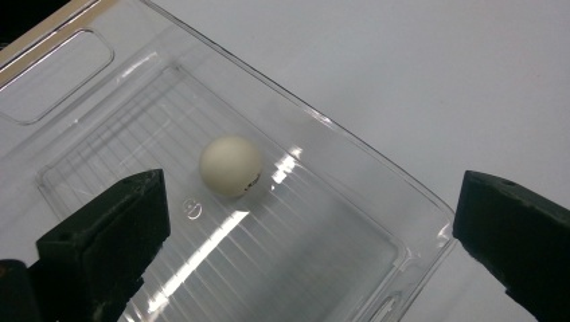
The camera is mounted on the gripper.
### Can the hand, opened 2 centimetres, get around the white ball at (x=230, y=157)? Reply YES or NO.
NO

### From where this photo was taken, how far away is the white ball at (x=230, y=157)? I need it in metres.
0.190

